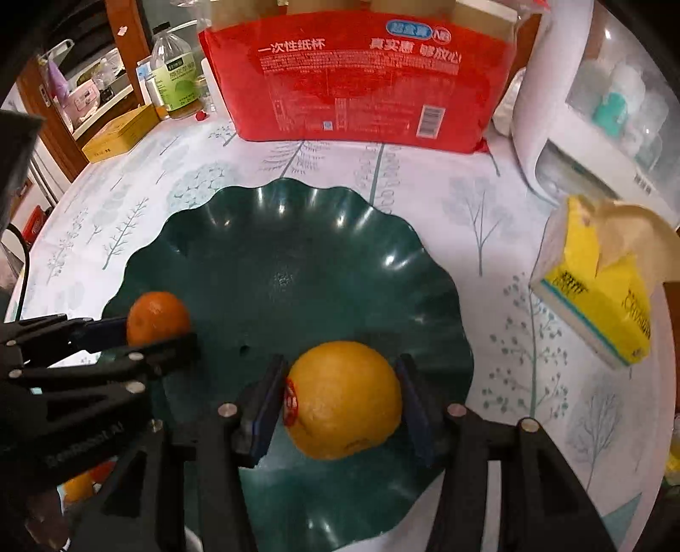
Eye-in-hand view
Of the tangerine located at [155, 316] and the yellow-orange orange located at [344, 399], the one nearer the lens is the yellow-orange orange.
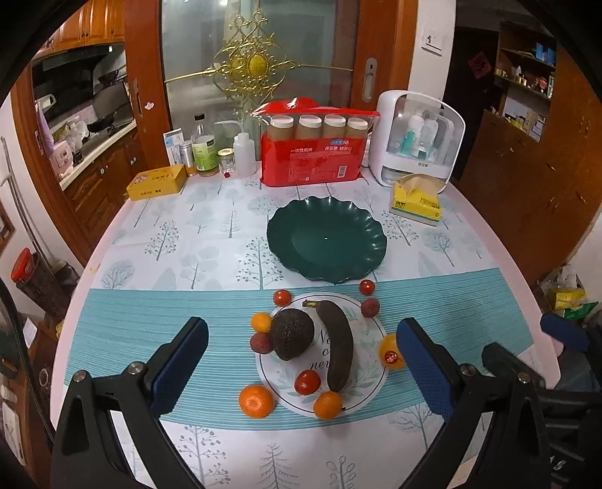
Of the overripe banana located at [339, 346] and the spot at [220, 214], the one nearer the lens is the overripe banana located at [339, 346].
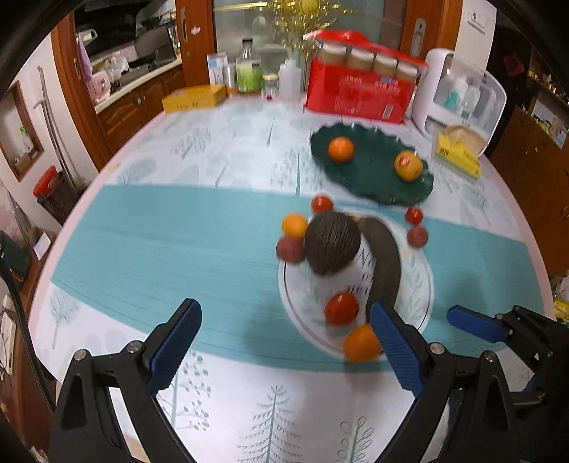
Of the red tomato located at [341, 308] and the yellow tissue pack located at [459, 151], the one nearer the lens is the red tomato.
